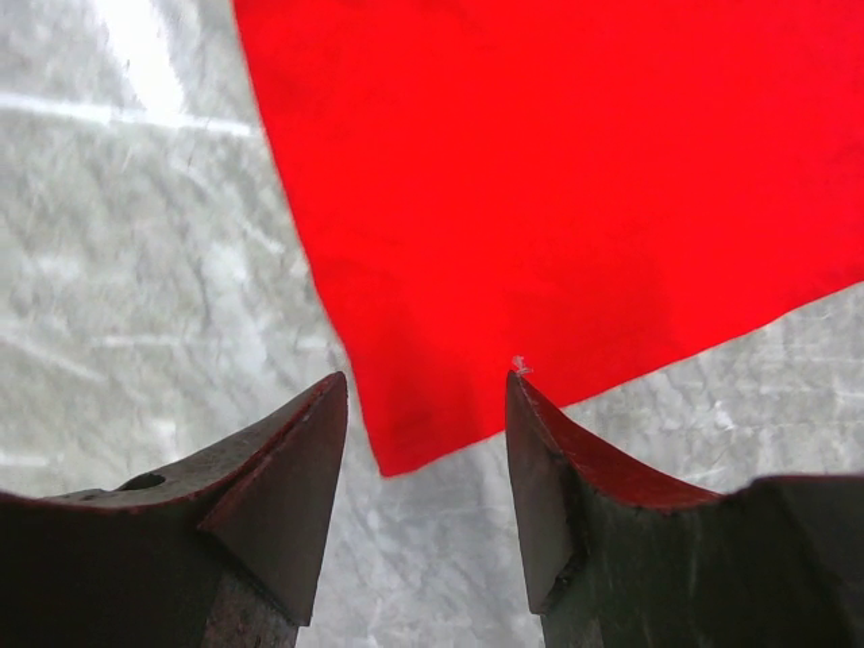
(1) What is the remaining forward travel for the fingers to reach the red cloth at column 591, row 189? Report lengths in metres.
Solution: Close to 0.083 m.
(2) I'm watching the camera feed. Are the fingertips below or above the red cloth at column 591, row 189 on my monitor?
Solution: The fingertips appear below the red cloth at column 591, row 189 in the camera image.
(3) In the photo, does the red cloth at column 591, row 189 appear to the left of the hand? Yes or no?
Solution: No
